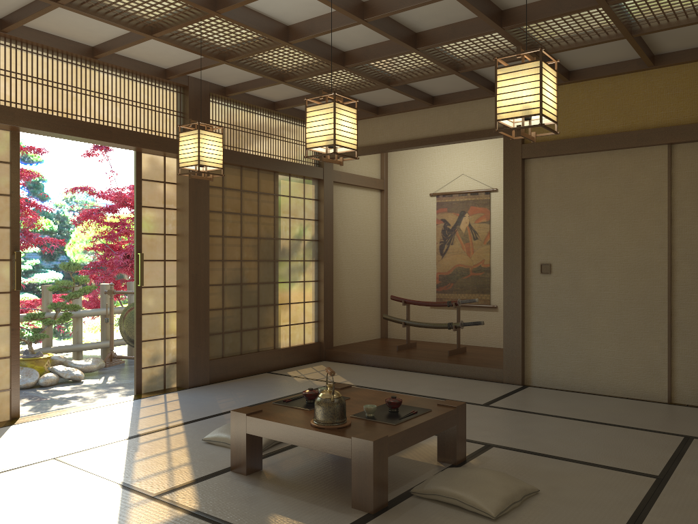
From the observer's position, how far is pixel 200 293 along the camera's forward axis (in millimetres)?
5898

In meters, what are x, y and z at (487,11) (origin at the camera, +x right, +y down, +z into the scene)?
(0.95, -1.72, 4.17)

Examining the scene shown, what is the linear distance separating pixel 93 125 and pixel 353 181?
3.64 metres

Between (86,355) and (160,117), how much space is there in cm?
497

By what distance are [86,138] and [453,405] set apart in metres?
3.62

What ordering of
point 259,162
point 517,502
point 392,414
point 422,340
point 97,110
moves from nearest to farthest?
point 517,502 < point 392,414 < point 97,110 < point 259,162 < point 422,340

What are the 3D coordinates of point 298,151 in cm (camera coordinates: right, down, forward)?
(-60, -132, 720)

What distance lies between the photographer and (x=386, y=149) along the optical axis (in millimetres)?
6919

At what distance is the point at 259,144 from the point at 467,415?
3.68 meters

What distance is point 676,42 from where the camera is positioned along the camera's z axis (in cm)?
492

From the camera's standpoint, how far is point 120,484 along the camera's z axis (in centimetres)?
328

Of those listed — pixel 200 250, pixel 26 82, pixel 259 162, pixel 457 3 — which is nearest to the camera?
pixel 457 3

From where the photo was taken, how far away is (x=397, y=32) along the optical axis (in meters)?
4.60

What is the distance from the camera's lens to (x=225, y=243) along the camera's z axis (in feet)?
20.6

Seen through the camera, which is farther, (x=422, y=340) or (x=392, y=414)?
(x=422, y=340)

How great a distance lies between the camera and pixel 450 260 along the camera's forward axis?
796 centimetres

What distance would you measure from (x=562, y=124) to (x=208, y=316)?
3.90 meters

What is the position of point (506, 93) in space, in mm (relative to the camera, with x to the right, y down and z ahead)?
(722, -772, 2779)

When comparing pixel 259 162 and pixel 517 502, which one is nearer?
pixel 517 502

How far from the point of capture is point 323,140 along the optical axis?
135 inches

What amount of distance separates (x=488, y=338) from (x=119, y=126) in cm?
495

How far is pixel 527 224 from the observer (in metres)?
5.97

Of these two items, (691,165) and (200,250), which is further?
(200,250)
